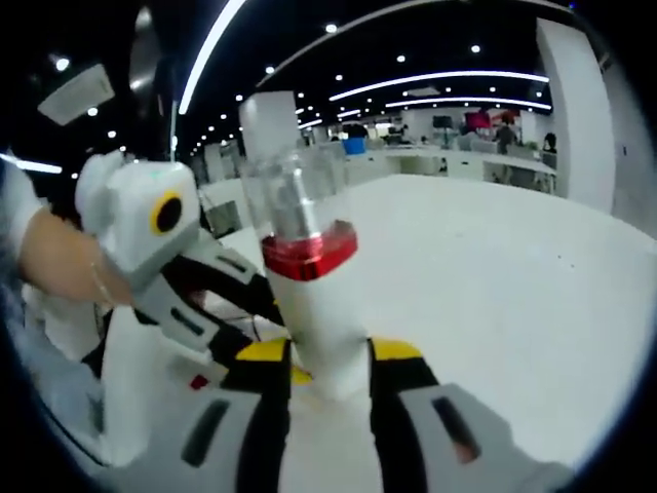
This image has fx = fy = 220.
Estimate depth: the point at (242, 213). 1.916 m or so.
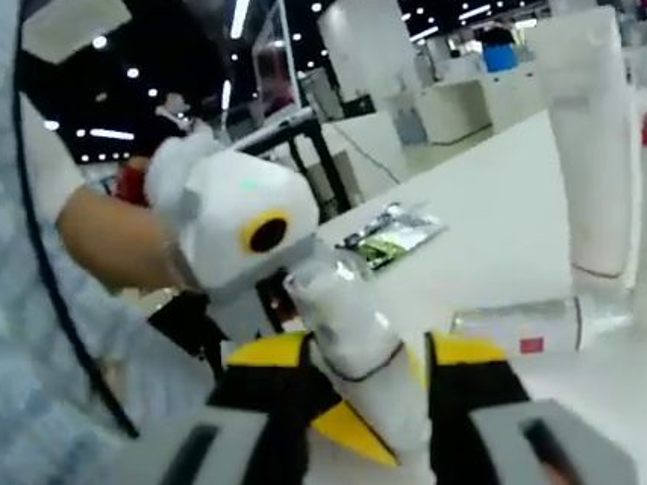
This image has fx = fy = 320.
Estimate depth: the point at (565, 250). 0.297 m or so.
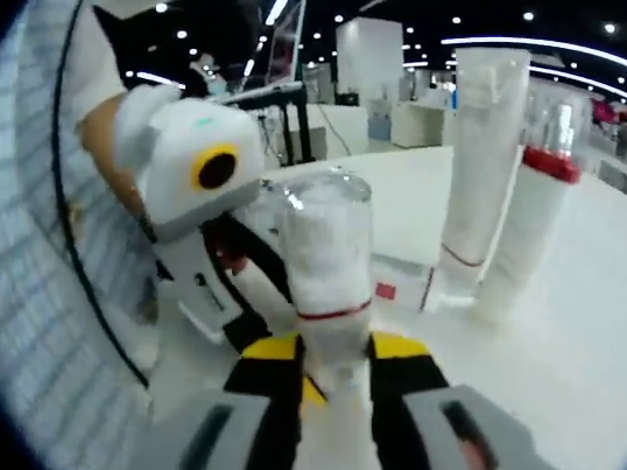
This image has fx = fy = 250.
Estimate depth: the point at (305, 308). 0.090 m or so.
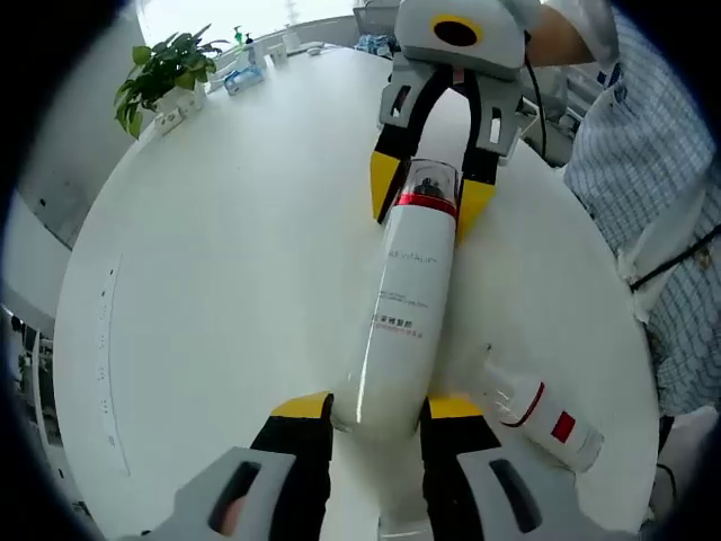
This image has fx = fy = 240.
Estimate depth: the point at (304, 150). 0.219 m or so.
